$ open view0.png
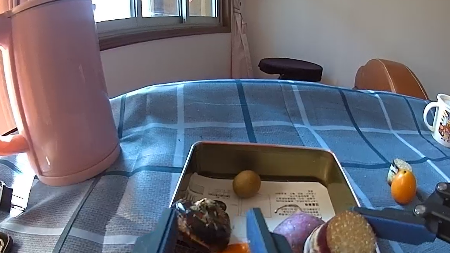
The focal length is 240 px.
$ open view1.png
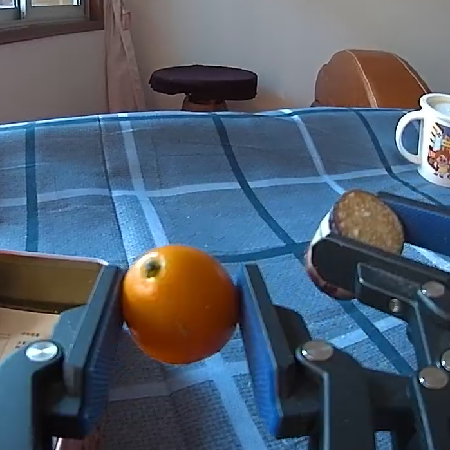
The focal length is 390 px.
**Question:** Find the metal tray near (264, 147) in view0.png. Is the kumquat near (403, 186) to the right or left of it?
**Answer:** Right

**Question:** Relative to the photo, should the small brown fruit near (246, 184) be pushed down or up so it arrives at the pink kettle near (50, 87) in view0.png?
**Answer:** Up

